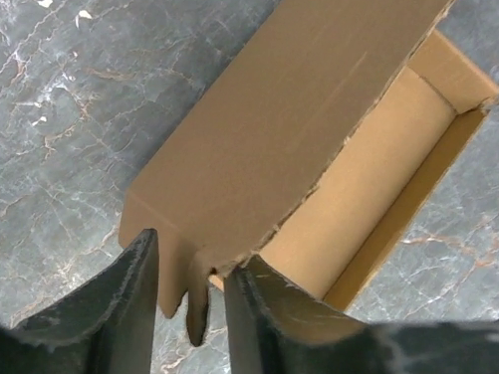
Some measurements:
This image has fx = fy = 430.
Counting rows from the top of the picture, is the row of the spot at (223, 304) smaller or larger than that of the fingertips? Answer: The row number is larger for the spot at (223, 304).
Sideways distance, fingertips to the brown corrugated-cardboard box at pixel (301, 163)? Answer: 3.2 centimeters to the right, approximately.
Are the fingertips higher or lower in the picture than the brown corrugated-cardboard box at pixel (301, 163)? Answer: In the picture, the fingertips appear lower than the brown corrugated-cardboard box at pixel (301, 163).
